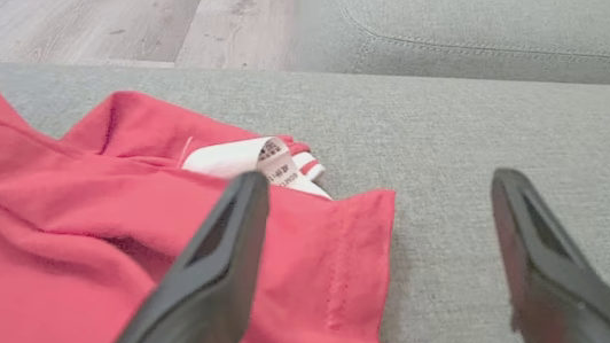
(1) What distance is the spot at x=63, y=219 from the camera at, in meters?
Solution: 0.175
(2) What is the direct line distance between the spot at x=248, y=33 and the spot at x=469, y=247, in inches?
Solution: 46.8
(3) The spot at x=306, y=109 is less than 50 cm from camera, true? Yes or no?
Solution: Yes.
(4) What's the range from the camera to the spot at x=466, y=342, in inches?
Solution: 6.8
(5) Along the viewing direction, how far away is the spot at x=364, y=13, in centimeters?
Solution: 56.0
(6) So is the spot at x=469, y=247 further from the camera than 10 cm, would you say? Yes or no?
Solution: Yes.
